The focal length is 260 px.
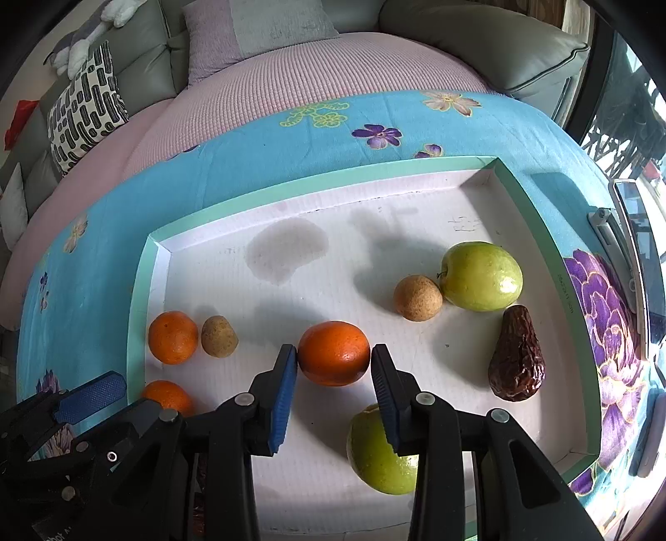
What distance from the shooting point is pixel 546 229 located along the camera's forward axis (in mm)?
121

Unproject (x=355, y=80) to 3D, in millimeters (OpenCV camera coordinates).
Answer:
(35, -303, 285)

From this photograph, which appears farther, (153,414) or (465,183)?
(465,183)

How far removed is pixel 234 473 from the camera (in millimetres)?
47

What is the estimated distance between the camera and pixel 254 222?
183mm

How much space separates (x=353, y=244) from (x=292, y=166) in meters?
0.104

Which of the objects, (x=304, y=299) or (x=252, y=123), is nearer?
(x=304, y=299)

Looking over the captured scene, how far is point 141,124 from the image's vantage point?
0.465 m

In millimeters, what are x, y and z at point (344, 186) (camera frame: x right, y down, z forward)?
(9, -70, 168)

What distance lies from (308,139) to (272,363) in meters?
0.210

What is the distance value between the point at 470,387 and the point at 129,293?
0.287m

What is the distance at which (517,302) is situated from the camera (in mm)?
134

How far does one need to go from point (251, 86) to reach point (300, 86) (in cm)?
10.1

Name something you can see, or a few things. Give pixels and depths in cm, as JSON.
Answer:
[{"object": "small tan round fruit", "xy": [417, 299], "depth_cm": 12.4}, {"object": "shallow white tray", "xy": [142, 291], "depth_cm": 15.5}, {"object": "green apple", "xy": [381, 454], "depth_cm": 8.8}, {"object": "dark wrinkly date", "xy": [517, 358], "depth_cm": 9.8}]

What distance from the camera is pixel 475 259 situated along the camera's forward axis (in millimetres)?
113

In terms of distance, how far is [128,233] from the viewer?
0.224 metres

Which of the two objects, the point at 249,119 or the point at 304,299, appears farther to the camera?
the point at 249,119

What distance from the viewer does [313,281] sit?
161 millimetres
